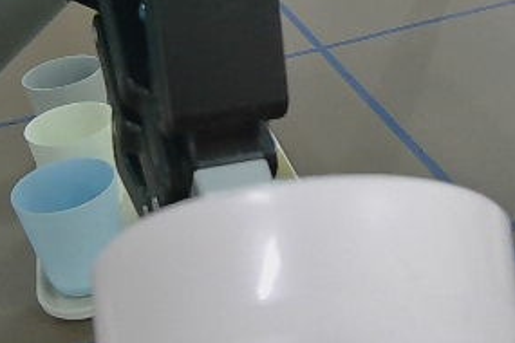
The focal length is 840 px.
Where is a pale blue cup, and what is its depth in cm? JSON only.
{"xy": [64, 201], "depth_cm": 63.6}
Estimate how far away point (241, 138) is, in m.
0.221
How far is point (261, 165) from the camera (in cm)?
22.1
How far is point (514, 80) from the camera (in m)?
0.835
